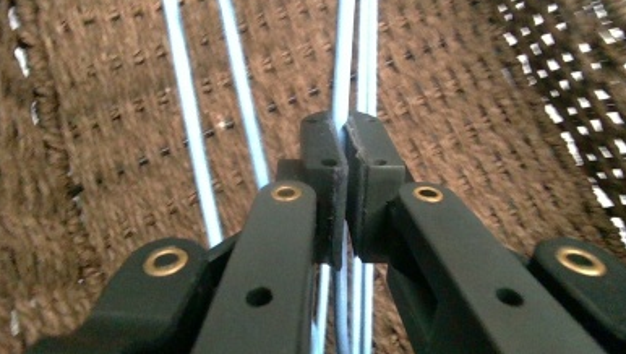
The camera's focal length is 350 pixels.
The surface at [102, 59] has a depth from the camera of 6.6 inches.
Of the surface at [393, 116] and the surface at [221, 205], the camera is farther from the surface at [393, 116].
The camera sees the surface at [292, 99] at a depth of 7.2 inches.
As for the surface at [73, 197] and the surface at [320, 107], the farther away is the surface at [320, 107].
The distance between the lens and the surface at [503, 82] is 8.1 inches.
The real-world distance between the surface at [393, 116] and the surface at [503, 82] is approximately 2.9 inches.
